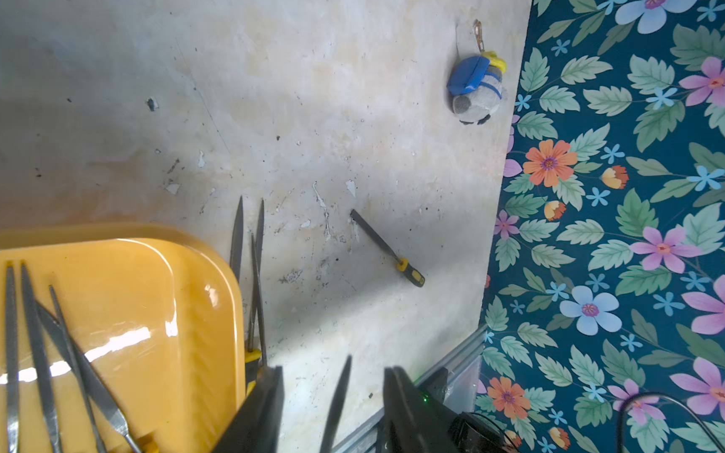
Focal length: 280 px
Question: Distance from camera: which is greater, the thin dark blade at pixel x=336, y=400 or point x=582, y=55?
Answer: point x=582, y=55

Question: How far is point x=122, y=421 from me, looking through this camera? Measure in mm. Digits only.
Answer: 170

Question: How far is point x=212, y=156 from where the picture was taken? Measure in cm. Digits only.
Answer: 18.7

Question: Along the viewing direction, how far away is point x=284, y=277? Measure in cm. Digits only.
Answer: 24.9

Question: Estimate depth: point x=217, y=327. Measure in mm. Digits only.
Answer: 168

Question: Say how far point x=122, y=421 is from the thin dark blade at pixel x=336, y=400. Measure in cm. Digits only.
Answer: 21.7

